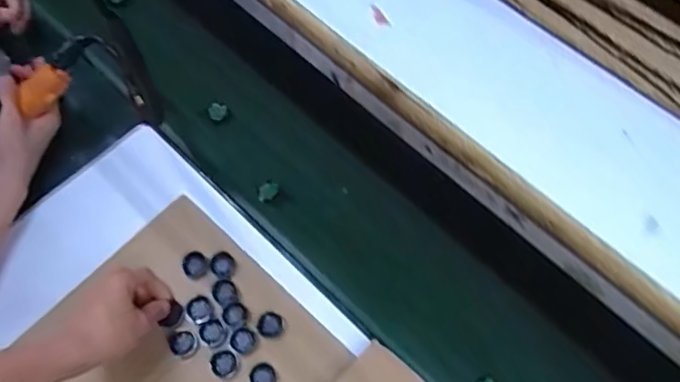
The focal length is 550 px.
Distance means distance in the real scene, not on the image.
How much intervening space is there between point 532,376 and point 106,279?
52.3cm

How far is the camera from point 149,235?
654mm

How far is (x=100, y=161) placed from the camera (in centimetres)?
70.4

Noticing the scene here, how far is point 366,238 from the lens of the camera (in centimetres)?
71.2

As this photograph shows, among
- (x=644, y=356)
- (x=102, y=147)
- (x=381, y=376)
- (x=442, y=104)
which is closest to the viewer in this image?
(x=442, y=104)

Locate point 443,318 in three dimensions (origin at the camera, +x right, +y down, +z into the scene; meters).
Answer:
(0.135, 0.166, 0.719)

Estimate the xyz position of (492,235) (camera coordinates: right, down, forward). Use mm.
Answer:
(198, 58, 719)

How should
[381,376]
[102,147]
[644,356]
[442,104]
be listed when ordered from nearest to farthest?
1. [442,104]
2. [381,376]
3. [644,356]
4. [102,147]

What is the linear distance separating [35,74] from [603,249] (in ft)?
2.231

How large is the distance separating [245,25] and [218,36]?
45 mm

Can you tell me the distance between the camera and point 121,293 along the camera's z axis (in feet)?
1.908

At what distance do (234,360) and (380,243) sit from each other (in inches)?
9.11

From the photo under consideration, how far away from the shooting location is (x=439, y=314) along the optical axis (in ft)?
2.361

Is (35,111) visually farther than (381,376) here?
Yes

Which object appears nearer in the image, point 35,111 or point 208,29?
point 35,111

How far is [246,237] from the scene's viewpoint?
67.1cm

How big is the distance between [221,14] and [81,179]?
29.5 cm

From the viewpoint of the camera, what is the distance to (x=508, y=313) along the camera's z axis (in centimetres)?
71.4

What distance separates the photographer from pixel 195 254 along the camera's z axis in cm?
65.5

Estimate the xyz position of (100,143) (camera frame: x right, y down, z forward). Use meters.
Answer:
(-0.317, -0.062, 0.730)

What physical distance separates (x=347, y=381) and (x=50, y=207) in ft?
1.385

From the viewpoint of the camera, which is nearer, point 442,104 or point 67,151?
point 442,104

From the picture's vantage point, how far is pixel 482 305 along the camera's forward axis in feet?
2.360
